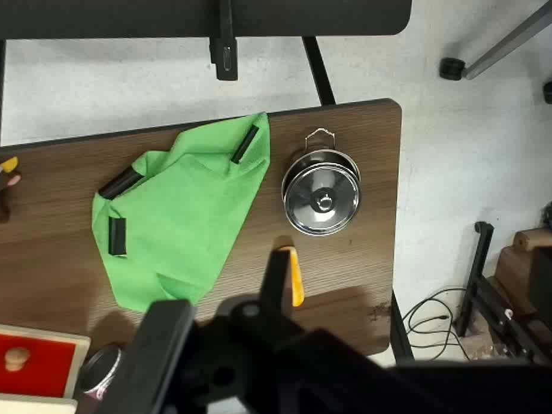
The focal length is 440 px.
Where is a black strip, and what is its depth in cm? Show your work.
Position in the image: (129, 177)
Endpoints: (103, 197), (136, 172)
Apparent size = √((136 - 103)² + (197 - 172)²) = 41 px
Actual size ≈ 4.6 cm
Depth = focal length · actual size / apparent size = 440 · 4.6 / 41 = 49.4 cm
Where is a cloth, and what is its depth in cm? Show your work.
Position in the image: (182, 208)
Endpoints: (93, 235), (250, 204)
Apparent size = √((250 - 93)² + (235 - 204)²) = 160 px
Actual size ≈ 18.3 cm
Depth = focal length · actual size / apparent size = 440 · 18.3 / 160 = 50.3 cm
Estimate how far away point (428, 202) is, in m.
1.360
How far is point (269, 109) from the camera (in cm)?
113.0
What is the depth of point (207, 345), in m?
0.108
